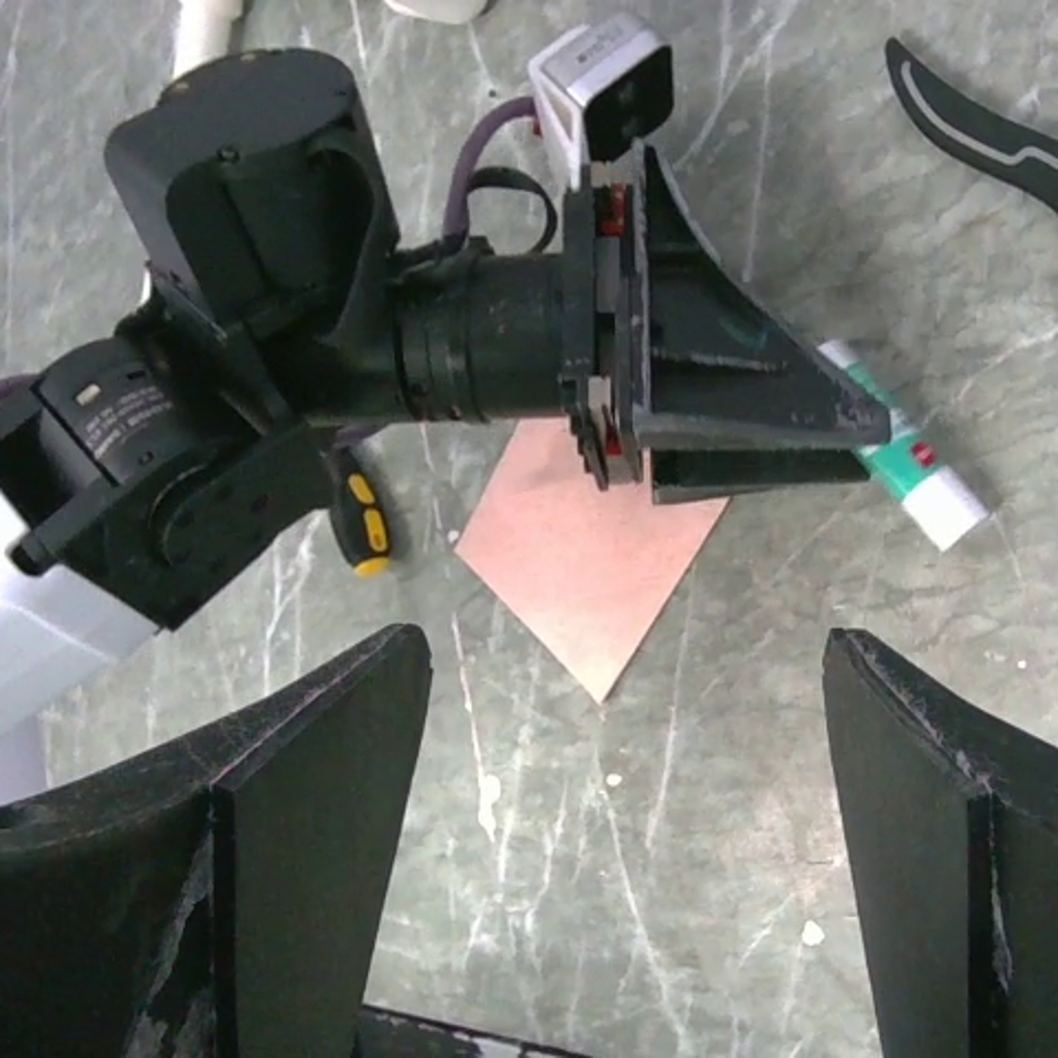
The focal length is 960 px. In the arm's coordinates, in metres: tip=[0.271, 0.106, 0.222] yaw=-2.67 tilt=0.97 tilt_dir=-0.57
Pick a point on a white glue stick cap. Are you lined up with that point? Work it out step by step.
White glue stick cap: pixel (940, 505)
Spot straight below the gripper: (1021, 540)
Error right in the image ≈ -0.022 m
Error up in the image ≈ 0.011 m
Image right, in the arm's axes = (cos(yaw), sin(yaw)) = (cos(-2.67), sin(-2.67)) = (-0.891, -0.454)
Image up, in the arm's axes = (-sin(yaw), cos(yaw)) = (0.454, -0.891)
Move = error right × image right + error up × image up = -0.022 × (-0.891, -0.454) + 0.011 × (0.454, -0.891) = (0.025, 0.000) m
Goal = tip + move = (0.271, 0.106) + (0.025, 0.000) = (0.296, 0.106) m
Length of the move = √(0.025² + 0.000²) = 0.025 m
Lined up (within 0.02 m)? 0.025 ≥ 0.02, so no
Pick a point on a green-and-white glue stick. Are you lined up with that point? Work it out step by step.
Green-and-white glue stick: pixel (902, 461)
Spot straight below the gripper: (1021, 540)
Error right in the image ≈ -0.035 m
Error up in the image ≈ 0.026 m
Image right, in the arm's axes = (cos(yaw), sin(yaw)) = (cos(-2.67), sin(-2.67)) = (-0.891, -0.454)
Image up, in the arm's axes = (-sin(yaw), cos(yaw)) = (0.454, -0.891)
Move = error right × image right + error up × image up = -0.035 × (-0.891, -0.454) + 0.026 × (0.454, -0.891) = (0.043, -0.007) m
Goal = tip + move = (0.271, 0.106) + (0.043, -0.007) = (0.314, 0.099) m
Length of the move = √(0.043² + (-0.007)²) = 0.044 m
Lined up (within 0.02 m)? 0.044 ≥ 0.02, so no
